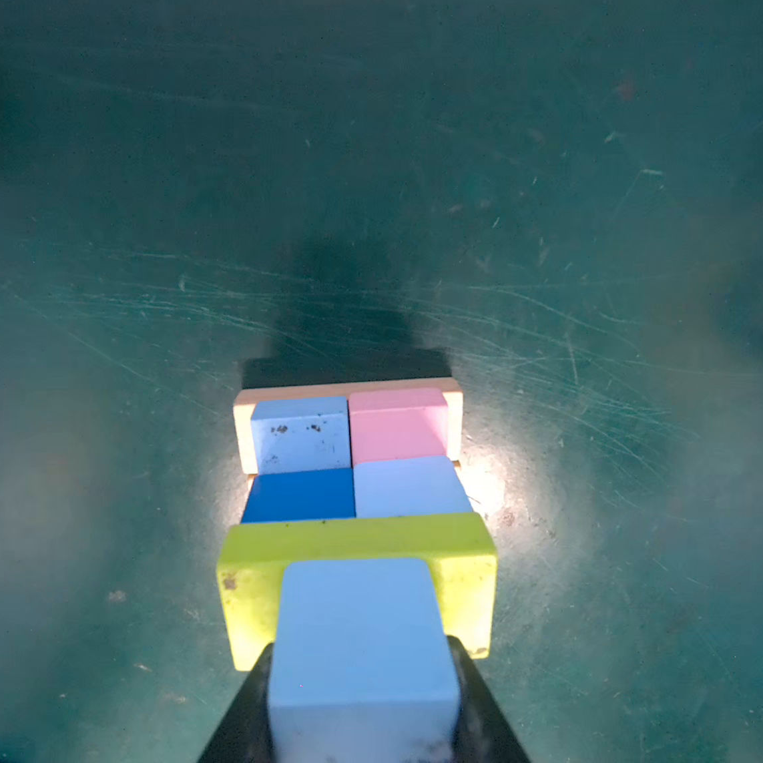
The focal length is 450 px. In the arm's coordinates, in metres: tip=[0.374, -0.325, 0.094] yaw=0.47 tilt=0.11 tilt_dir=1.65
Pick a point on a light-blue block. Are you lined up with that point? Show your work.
Light-blue block: pixel (364, 689)
Where the gripper would land: (344, 463)
Gap right in the image ≈ 0.001 m
Gap up in the image ≈ 0.015 m, ignoring height (the point only appears below the landing spot because of the viewpoint)
Image right, in the arm's axes = (cos(yaw), sin(yaw)) = (cos(0.47), sin(0.47)) = (0.892, 0.453)
Image up, in the arm's axes = (-sin(yaw), cos(yaw)) = (-0.453, 0.892)
Move = gap right · image right + gap up · image up = 0.001 · (0.892, 0.453) + 0.015 · (-0.453, 0.892) = (-0.006, 0.014) m
Target = tip + move = (0.374, -0.325) + (-0.006, 0.014) = (0.368, -0.311) m
Length of the move = √((-0.006)² + 0.014²) = 0.015 m
Lined up (within 0.02 m)? 0.015 < 0.02, so yes
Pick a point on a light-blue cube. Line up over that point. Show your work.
Light-blue cube: pixel (414, 486)
Where the gripper would land: (344, 463)
Gap right in the image ≈ 0.018 m
Gap up in the image ≈ 0.016 m, ignoring height (the point only appears below the landing spot because of the viewpoint)
Image right, in the arm's axes = (cos(yaw), sin(yaw)) = (cos(0.47), sin(0.47)) = (0.892, 0.453)
Image up, in the arm's axes = (-sin(yaw), cos(yaw)) = (-0.453, 0.892)
Move = gap right · image right + gap up · image up = 0.018 · (0.892, 0.453) + 0.016 · (-0.453, 0.892) = (0.009, 0.022) m
Target = tip + move = (0.374, -0.325) + (0.009, 0.022) = (0.383, -0.303) m
Length of the move = √(0.009² + 0.022²) = 0.024 m
Lined up before the move (within 0.02 m)? 0.024 ≥ 0.02, so no
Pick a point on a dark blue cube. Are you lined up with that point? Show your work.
Dark blue cube: pixel (302, 494)
Where the gripper would land: (344, 463)
Gap right in the image ≈ -0.012 m
Gap up in the image ≈ 0.014 m, ignoring height (the point only appears below the landing spot because of the viewpoint)
Image right, in the arm's axes = (cos(yaw), sin(yaw)) = (cos(0.47), sin(0.47)) = (0.892, 0.453)
Image up, in the arm's axes = (-sin(yaw), cos(yaw)) = (-0.453, 0.892)
Move = gap right · image right + gap up · image up = -0.012 · (0.892, 0.453) + 0.014 · (-0.453, 0.892) = (-0.017, 0.007) m
Target = tip + move = (0.374, -0.325) + (-0.017, 0.007) = (0.357, -0.318) m
Length of the move = √((-0.017)² + 0.007²) = 0.018 m
Lined up (within 0.02 m)? 0.018 < 0.02, so yes
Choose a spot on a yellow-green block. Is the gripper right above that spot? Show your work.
Yellow-green block: pixel (449, 539)
Where the gripper would land: (344, 463)
Gap right in the image ≈ 0.022 m
Gap up in the image ≈ 0.019 m, ignoring height (the point only appears below the landing spot because of the viewpoint)
Image right, in the arm's axes = (cos(yaw), sin(yaw)) = (cos(0.47), sin(0.47)) = (0.892, 0.453)
Image up, in the arm's axes = (-sin(yaw), cos(yaw)) = (-0.453, 0.892)
Move = gap right · image right + gap up · image up = 0.022 · (0.892, 0.453) + 0.019 · (-0.453, 0.892) = (0.011, 0.027) m
Target = tip + move = (0.374, -0.325) + (0.011, 0.027) = (0.385, -0.298) m
Length of the move = √(0.011² + 0.027²) = 0.029 m
Lined up (within 0.02 m)? 0.029 ≥ 0.02, so no
